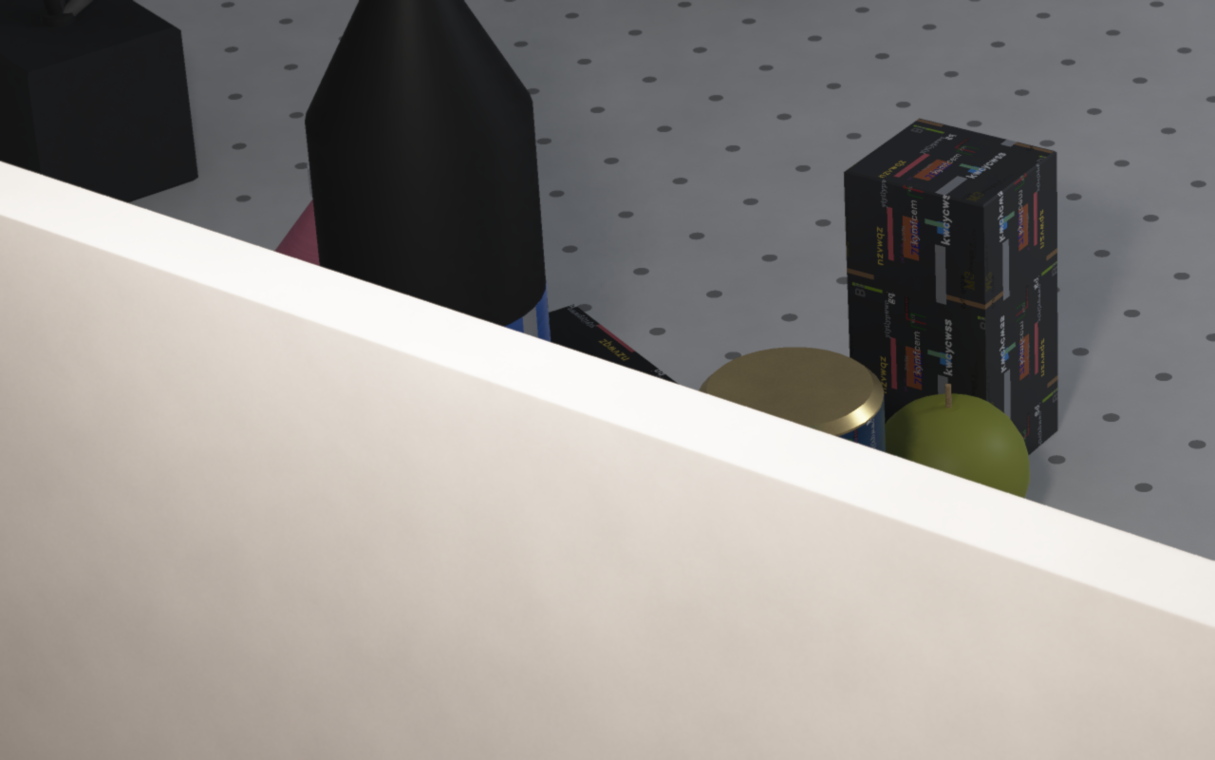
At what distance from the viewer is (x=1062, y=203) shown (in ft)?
6.421

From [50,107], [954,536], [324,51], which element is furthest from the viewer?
[324,51]

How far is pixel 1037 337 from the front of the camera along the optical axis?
1.723 m

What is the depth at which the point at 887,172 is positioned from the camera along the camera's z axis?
1687mm

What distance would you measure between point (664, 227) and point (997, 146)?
0.959 ft

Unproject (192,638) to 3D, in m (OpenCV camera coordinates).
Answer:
(-0.098, 0.061, 0.949)

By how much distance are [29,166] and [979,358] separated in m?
0.543

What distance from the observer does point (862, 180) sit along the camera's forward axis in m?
1.687

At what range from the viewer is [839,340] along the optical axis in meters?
1.848

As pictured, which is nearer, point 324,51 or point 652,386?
point 652,386

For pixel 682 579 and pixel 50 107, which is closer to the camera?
pixel 682 579

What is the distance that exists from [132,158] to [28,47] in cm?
7.6

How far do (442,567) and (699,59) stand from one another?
1.273m

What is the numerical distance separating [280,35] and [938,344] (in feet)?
2.000

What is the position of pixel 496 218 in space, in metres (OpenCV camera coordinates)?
(-0.042, -0.061, 1.525)

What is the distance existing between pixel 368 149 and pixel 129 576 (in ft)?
1.860

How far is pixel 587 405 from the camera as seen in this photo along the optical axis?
2.729 feet

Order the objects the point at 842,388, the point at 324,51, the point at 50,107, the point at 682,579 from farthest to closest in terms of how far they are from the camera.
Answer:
1. the point at 324,51
2. the point at 50,107
3. the point at 842,388
4. the point at 682,579

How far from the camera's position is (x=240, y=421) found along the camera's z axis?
90.3 centimetres

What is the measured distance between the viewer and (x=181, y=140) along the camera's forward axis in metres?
2.020

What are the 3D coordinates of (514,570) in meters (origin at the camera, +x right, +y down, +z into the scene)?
(-0.020, 0.041, 0.864)

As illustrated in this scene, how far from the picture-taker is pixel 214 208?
200.7 centimetres

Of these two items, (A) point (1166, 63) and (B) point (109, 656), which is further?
(A) point (1166, 63)
